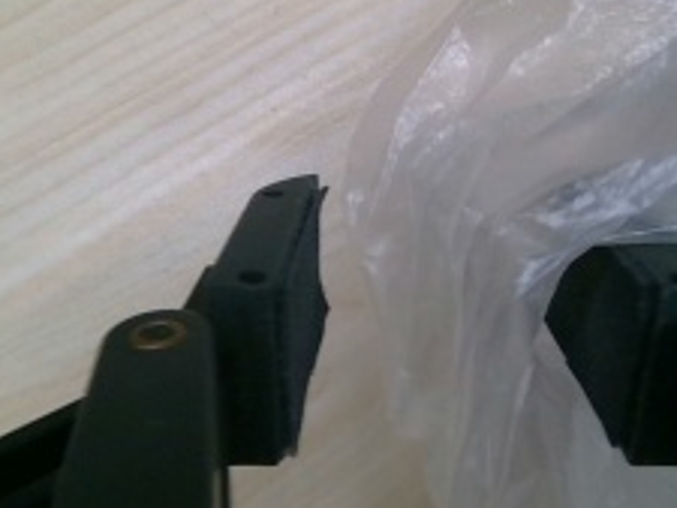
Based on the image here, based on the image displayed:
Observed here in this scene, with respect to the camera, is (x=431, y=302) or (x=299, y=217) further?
(x=431, y=302)

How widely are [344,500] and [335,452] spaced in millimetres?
11

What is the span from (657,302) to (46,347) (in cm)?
13.5

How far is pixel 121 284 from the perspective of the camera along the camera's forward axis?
0.16 meters

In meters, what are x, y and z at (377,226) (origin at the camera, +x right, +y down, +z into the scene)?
(0.010, -0.007, 0.159)

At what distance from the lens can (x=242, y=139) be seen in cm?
16.4

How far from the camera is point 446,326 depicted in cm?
15.0

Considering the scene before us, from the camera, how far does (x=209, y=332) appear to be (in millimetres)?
77

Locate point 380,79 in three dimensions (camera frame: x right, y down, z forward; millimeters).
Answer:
(11, -45, 165)

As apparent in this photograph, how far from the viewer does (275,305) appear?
8.0cm

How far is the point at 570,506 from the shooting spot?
0.14 m

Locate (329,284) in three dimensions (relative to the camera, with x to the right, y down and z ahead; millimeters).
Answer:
(-2, 7, 157)

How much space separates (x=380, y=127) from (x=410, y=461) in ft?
0.26

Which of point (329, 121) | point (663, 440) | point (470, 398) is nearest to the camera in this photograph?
point (663, 440)

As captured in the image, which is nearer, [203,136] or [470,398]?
[470,398]

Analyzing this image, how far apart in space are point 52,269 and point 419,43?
0.11m

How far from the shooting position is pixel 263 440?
0.283 ft

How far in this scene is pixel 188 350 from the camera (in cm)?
7.4

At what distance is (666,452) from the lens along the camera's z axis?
8.0 centimetres

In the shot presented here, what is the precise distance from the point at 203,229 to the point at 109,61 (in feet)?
0.17

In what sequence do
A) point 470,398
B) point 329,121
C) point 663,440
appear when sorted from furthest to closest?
point 329,121, point 470,398, point 663,440

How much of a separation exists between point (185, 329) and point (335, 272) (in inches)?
3.23

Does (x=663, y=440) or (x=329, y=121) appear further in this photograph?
(x=329, y=121)
